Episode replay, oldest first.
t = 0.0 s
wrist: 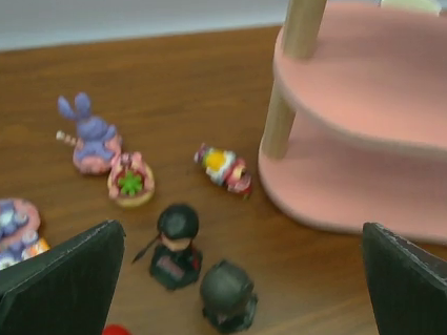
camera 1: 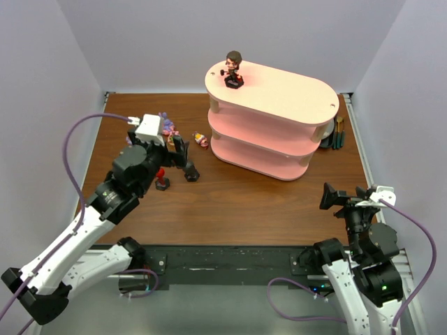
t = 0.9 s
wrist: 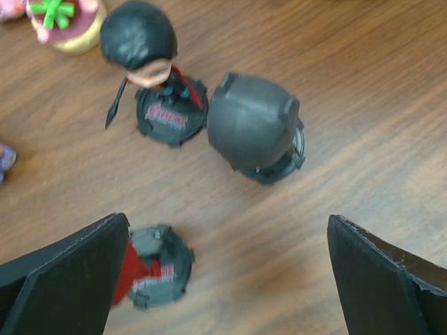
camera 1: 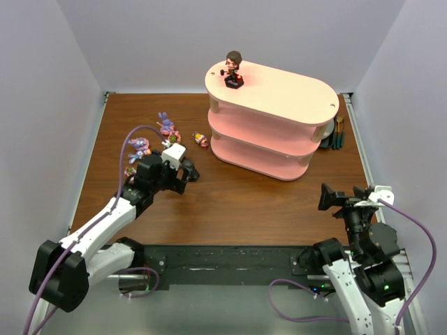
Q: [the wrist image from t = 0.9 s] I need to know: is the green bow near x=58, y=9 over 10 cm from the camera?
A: yes
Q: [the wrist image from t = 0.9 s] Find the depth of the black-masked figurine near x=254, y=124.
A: It's about 15.5 cm away.
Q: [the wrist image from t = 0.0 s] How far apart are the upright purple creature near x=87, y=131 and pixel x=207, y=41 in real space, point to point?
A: Somewhere around 26.2 cm.
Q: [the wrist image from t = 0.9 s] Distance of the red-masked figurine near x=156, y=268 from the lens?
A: I'd say 23.9 cm.
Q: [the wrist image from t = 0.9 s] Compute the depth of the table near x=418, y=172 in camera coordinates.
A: 23.0 cm.
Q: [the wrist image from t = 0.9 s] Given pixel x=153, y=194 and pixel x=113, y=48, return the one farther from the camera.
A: Pixel x=153, y=194 is deeper.
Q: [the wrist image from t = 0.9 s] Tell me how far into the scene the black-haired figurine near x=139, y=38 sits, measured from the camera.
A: Somewhere near 17.5 cm.
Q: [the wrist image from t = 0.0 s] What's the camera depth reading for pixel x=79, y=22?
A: Estimated at 63.0 cm.
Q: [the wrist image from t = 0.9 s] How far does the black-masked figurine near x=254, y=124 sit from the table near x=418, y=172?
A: 14.5 cm or so.
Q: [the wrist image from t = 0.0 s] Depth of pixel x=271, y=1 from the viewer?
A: 66.3 cm.
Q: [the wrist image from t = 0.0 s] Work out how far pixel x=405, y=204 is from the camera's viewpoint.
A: 47.1 cm.
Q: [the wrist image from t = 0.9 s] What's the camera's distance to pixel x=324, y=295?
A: Around 22.8 cm.
